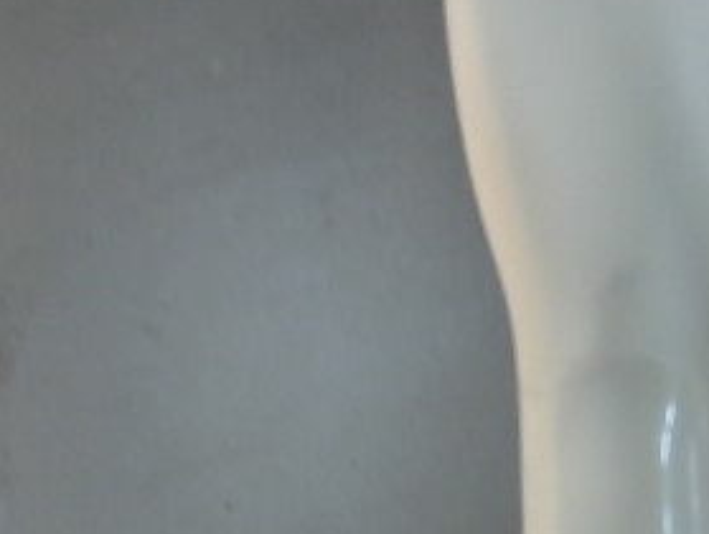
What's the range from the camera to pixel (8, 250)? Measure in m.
0.278 m or so.
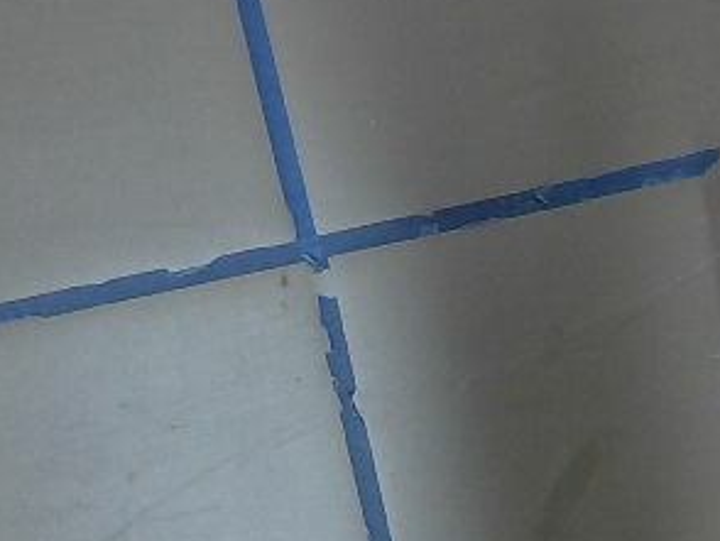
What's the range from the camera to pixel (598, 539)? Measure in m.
0.511 m or so.
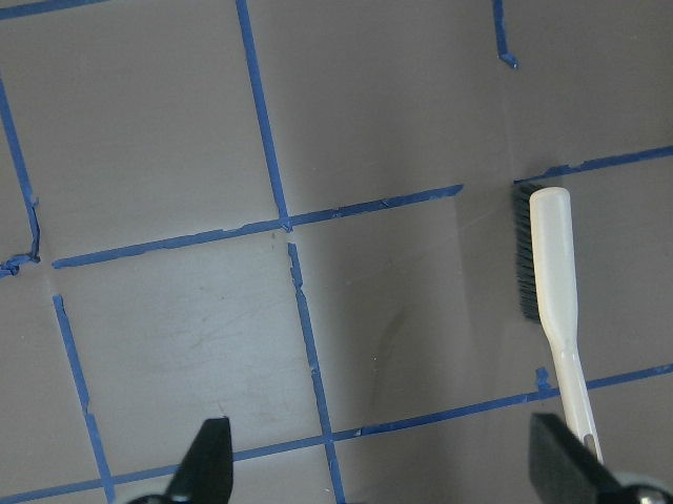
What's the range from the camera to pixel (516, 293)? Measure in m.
0.517 m or so.
